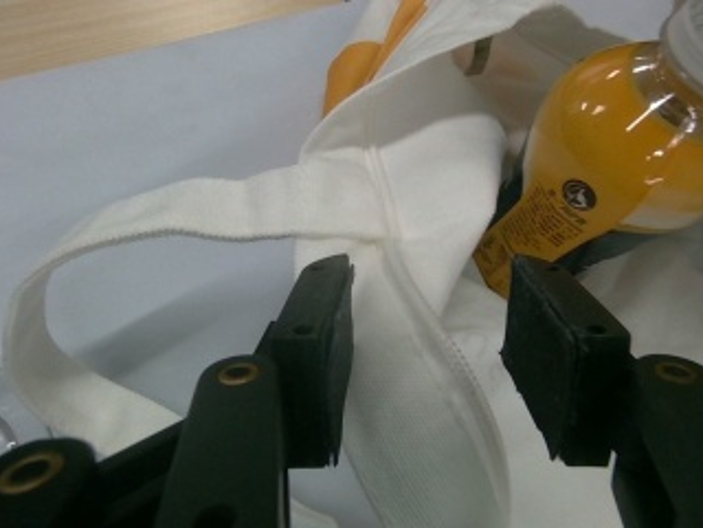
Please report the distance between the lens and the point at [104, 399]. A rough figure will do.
roughly 8 in
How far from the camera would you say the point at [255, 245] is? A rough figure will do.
roughly 9 in
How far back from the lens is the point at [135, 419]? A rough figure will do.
roughly 8 in
